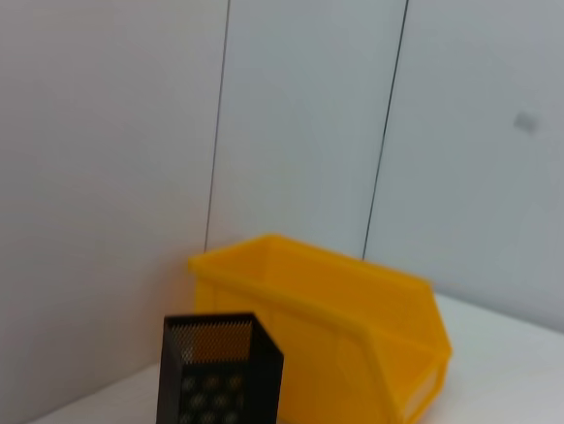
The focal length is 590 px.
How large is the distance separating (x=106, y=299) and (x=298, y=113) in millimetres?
326

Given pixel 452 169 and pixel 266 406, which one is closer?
pixel 266 406

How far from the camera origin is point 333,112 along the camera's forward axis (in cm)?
78.3

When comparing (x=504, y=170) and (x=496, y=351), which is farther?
(x=504, y=170)

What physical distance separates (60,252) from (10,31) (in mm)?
166

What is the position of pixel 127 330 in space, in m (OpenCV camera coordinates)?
(-0.142, 0.109, 0.543)

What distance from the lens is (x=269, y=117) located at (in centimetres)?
65.9

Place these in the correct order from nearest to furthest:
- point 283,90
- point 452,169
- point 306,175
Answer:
point 283,90 < point 306,175 < point 452,169

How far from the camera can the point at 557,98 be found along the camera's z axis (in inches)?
31.09

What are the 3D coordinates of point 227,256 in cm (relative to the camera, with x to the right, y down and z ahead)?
(-5.4, 4.4, 57.9)

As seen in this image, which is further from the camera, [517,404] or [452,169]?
[452,169]

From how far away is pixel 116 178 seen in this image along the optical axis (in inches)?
19.22

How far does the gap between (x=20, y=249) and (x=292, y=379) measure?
0.241m

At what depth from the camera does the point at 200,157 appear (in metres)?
0.574

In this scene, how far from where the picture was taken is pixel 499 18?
2.671 ft

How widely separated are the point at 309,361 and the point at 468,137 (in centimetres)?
49.8

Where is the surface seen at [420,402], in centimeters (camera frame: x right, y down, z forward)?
(11.7, 16.1, 50.7)

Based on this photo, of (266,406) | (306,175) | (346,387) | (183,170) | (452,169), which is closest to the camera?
(266,406)

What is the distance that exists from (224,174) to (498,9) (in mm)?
470

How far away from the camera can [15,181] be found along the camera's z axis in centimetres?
41.0

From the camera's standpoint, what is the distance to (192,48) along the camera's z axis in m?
0.528

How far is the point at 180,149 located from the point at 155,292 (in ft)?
0.454

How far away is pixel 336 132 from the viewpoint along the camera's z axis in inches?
31.58
